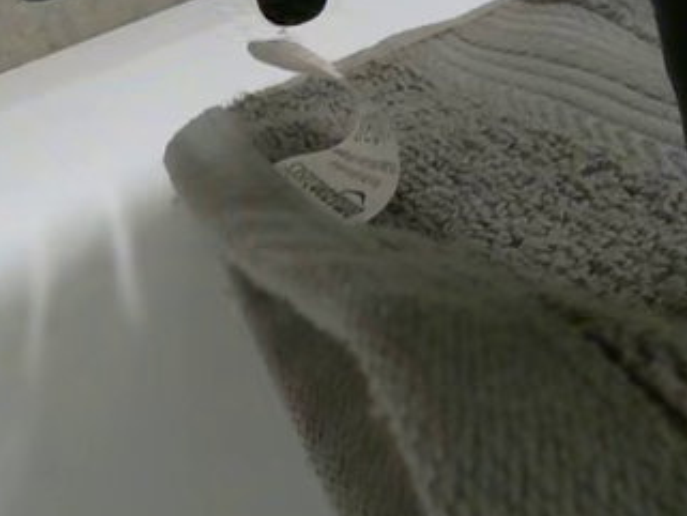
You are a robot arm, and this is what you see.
Input: Is pixel (3, 39) less than 0.3m from the camera?
A: No
B: Yes
Output: A: No
Input: Using depth, how far is pixel (204, 43) from pixel (3, 39)?
A: 0.177m
B: 0.448m
C: 0.713m
D: 0.282m
Output: A: 0.177m
Input: Find the depth of pixel (204, 43).
A: 1.833m
B: 0.468m
C: 0.927m
Output: B: 0.468m
Input: What distance separates pixel (93, 135) from the camera?
A: 0.202m
B: 0.383m
Output: B: 0.383m
Input: Report the depth value at pixel (103, 97).
A: 0.846m
B: 0.434m
Output: B: 0.434m
Input: Estimate the camera's range to pixel (99, 20).
A: 0.568m
B: 0.310m
Output: A: 0.568m
Input: Can you tell how far pixel (125, 82) is from the camera?
A: 0.797m
B: 0.448m
C: 1.416m
D: 2.516m
Output: B: 0.448m
Input: From the camera, how far is pixel (82, 26)?
A: 0.566m
B: 0.853m
C: 0.376m
Output: A: 0.566m
